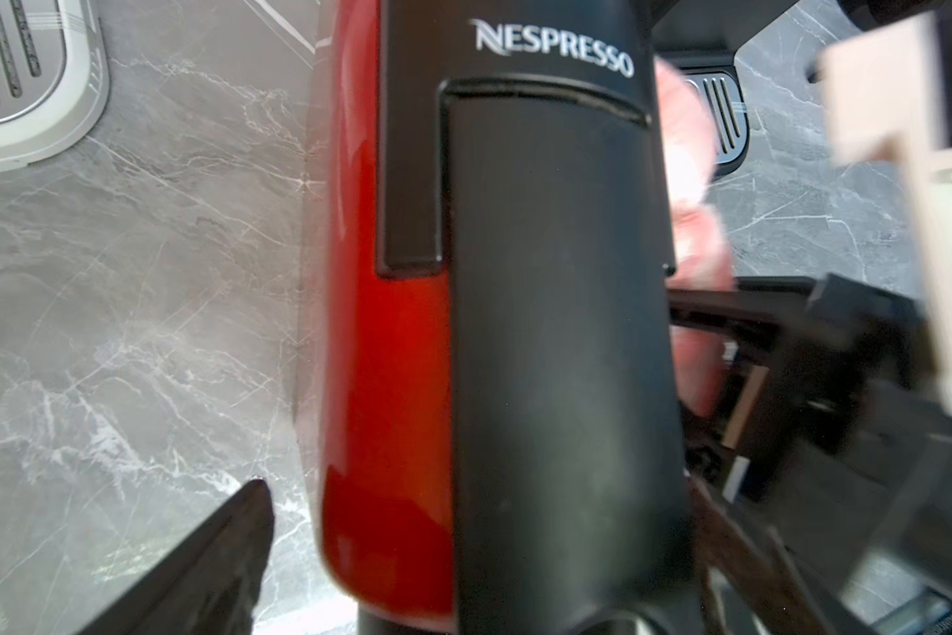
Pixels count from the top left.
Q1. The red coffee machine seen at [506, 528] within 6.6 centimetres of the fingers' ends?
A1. yes

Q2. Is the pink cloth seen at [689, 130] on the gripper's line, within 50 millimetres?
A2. no

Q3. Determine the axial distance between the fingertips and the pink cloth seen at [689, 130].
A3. 10 centimetres

